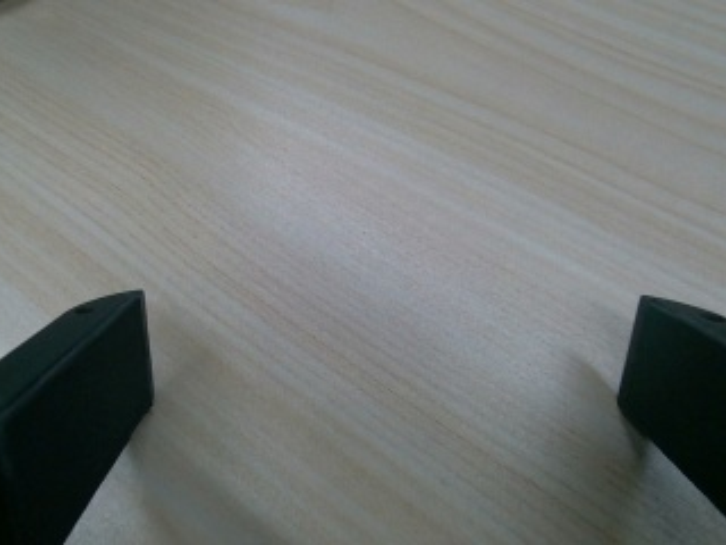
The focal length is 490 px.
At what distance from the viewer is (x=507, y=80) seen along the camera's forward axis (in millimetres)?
139

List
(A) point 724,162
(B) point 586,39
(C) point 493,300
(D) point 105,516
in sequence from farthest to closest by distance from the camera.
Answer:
1. (B) point 586,39
2. (A) point 724,162
3. (C) point 493,300
4. (D) point 105,516

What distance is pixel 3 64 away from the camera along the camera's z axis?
0.434 feet

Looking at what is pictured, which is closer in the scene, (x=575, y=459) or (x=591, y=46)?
(x=575, y=459)

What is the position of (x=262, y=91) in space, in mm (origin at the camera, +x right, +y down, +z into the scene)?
(-28, -49, 132)

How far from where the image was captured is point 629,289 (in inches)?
4.33

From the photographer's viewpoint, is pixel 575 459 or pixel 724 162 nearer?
pixel 575 459

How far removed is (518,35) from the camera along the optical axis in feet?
0.486

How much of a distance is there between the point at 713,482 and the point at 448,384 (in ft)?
0.139

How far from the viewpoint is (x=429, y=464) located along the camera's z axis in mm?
91

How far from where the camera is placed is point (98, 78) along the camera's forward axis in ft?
0.432

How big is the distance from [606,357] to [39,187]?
0.438ft

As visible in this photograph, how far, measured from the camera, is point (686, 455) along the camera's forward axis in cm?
7.6

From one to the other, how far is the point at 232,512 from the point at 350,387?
0.100 feet

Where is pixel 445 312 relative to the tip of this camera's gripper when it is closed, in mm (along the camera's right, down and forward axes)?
(15, 0, -8)

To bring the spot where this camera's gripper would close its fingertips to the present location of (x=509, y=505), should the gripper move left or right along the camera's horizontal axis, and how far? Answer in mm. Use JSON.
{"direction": "right", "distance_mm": 24}

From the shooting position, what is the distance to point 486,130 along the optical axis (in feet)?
0.425

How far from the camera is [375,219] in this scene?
0.115 metres

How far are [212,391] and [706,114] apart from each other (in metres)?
0.144

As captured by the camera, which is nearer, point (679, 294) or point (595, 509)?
point (595, 509)

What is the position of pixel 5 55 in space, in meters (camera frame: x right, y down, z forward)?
(-0.102, -0.062, 0.134)

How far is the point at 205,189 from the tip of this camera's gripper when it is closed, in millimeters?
49

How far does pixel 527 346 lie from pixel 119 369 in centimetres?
7.7

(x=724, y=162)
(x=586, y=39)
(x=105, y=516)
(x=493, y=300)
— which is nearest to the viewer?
(x=105, y=516)

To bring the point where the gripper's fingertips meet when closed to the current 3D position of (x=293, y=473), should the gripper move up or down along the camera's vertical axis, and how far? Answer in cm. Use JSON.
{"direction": "down", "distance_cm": 2.8}

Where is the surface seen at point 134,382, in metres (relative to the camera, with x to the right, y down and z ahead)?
(-0.036, 0.017, 0.075)

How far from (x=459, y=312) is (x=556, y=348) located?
2.1 centimetres
